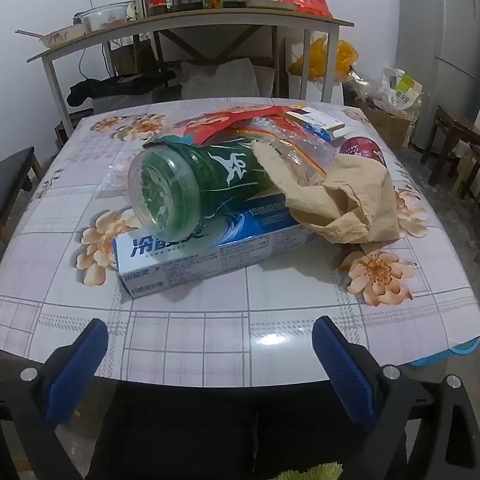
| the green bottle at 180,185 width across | 58 millimeters |
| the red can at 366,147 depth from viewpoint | 251 millimeters |
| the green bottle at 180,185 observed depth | 158 millimeters |
